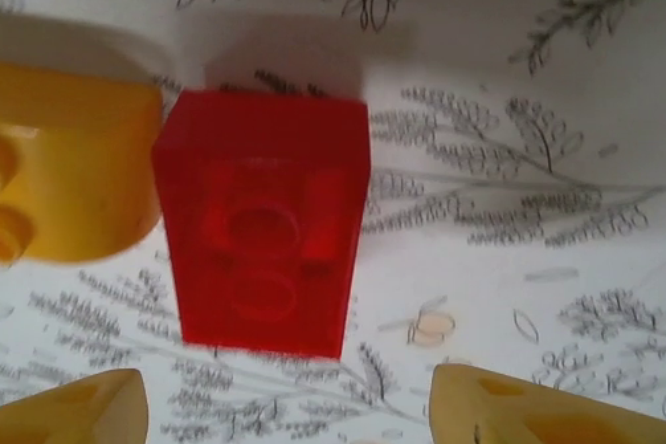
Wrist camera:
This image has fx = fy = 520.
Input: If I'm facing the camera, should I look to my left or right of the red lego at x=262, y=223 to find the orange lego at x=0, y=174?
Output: right
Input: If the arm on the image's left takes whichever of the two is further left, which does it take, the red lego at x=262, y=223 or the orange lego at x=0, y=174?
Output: the orange lego
